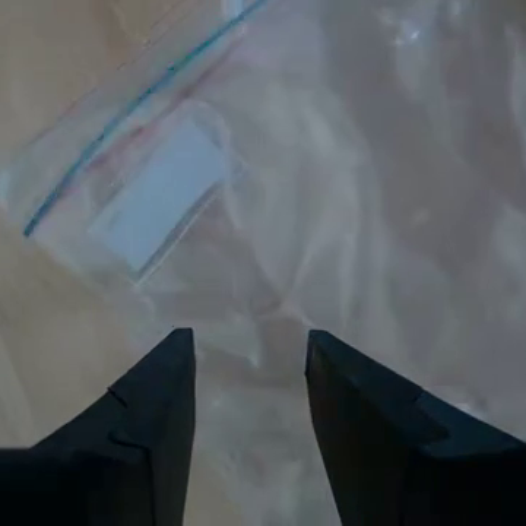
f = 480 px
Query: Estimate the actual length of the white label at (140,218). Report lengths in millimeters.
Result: 48 millimeters end to end.
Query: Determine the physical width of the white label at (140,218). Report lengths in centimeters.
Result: Best guess: 2.1 centimeters.
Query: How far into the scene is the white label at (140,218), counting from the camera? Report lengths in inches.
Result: It's about 6.2 inches away.
